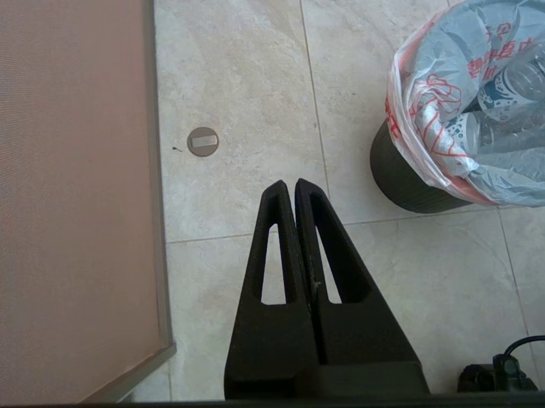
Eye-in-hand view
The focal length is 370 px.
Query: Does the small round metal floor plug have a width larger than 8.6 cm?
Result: No
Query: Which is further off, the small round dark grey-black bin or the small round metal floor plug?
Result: The small round metal floor plug is more distant.
